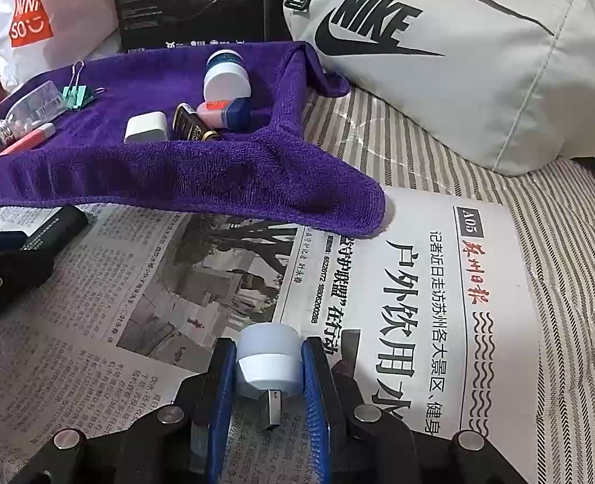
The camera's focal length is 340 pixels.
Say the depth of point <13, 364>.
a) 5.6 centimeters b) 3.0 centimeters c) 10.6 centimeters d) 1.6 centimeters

c)

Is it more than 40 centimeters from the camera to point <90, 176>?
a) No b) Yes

a)

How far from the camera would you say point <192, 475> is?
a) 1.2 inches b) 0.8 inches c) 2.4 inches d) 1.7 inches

c)

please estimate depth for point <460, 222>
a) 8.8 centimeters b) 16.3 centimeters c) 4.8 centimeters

b)

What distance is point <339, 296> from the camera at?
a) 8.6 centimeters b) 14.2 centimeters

b)

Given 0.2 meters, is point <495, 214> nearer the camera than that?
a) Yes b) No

a)

